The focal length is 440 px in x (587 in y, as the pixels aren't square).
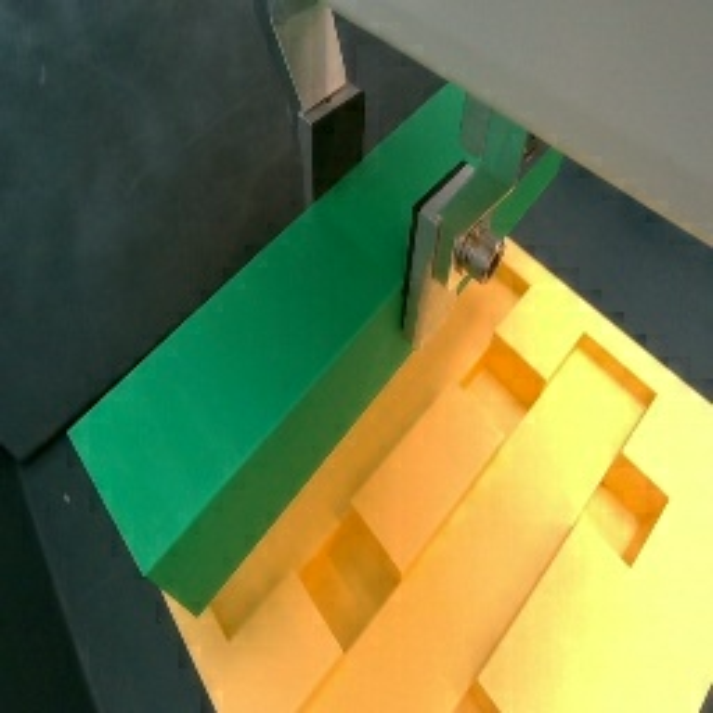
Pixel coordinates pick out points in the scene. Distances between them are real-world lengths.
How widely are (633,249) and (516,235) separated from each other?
0.08 metres

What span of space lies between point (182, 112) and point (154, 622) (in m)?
0.24

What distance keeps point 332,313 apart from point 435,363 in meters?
0.13

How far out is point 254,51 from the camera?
0.32 meters

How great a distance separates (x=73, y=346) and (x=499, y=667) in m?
0.28

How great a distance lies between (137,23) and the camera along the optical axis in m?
0.28

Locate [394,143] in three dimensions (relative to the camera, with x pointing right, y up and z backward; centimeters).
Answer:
(1.6, 5.6, -15.1)

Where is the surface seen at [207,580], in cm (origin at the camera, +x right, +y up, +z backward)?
(-3.7, -4.3, -11.4)

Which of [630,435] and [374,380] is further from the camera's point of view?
[630,435]

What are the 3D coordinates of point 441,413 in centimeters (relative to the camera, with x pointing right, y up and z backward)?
(4.5, -2.0, -21.3)

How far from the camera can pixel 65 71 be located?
26.5 cm

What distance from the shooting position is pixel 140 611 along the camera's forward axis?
232 mm

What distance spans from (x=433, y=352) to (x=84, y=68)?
0.826ft

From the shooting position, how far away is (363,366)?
12.7 cm

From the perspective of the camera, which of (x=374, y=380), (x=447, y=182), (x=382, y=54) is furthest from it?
(x=382, y=54)

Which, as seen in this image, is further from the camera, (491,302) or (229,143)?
(229,143)

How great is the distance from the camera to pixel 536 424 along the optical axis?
0.22m

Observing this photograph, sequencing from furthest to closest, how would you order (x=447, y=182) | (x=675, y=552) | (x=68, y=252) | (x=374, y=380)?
(x=68, y=252) > (x=675, y=552) > (x=374, y=380) > (x=447, y=182)

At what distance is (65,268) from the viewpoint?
0.897ft

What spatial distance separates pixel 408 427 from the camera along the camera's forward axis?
221 millimetres

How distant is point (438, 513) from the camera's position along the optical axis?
7.56 inches

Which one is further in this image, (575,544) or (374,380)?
(575,544)

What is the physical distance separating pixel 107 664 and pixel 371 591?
14.1 centimetres
